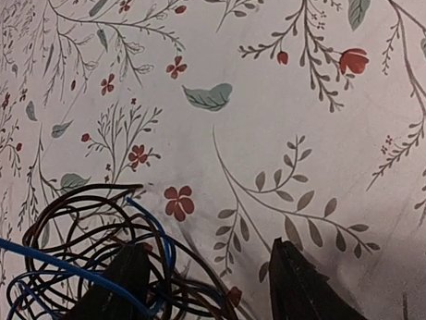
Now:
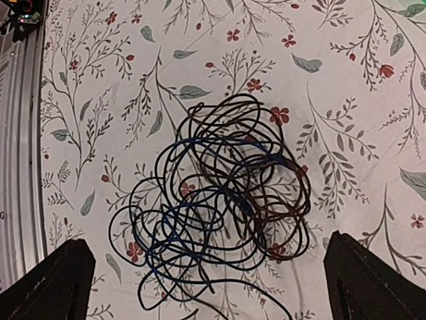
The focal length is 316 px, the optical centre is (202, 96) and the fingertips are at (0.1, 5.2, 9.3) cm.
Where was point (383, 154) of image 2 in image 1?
[386, 237]
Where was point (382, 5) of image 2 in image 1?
out of view
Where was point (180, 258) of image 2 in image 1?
out of view
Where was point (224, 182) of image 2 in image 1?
out of view
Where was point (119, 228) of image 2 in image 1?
out of view
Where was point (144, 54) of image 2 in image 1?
[29, 139]
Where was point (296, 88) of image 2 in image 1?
[197, 145]
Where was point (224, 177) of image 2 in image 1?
out of view
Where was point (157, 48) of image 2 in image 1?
[39, 128]
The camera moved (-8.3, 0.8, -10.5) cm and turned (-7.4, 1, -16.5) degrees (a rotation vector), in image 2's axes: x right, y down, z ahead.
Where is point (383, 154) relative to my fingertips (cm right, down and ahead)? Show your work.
Match in image 1: (386, 237)
Lens distortion: too large to triangulate
Estimated depth ≈ 19.6 cm
Right of the camera ≈ 12.8 cm
Down from the camera ≈ 4.2 cm
Offset = (right, down, depth) - fingertips = (12.8, 4.2, 19.6) - (0.1, 5.2, 9.3) = (12.7, -1.0, 10.3) cm
Is that point where the fingertips would close? no
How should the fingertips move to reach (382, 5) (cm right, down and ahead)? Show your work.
Match in image 1: out of view, so can't triangulate
Estimated depth ≈ 23.8 cm
Right of the camera ≈ 15.7 cm
Down from the camera ≈ -8.0 cm
Offset = (right, down, depth) - fingertips = (15.7, -8.0, 23.8) - (0.1, 5.2, 9.3) = (15.6, -13.2, 14.5) cm
Is that point where the fingertips would close? no
